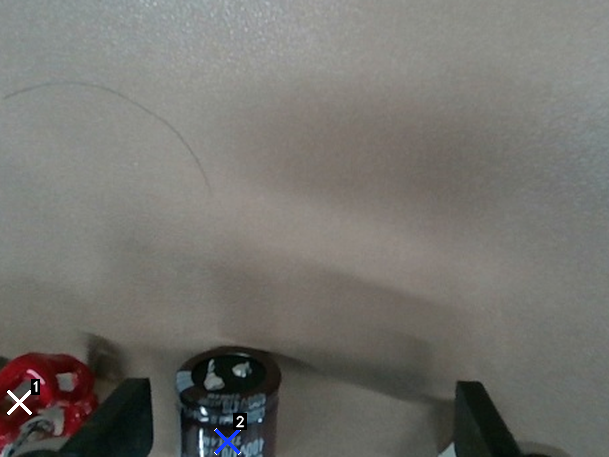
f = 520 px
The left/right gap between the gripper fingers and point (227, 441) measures 1.9 cm left.
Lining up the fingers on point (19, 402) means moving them 7.5 cm left and 1.4 cm up.
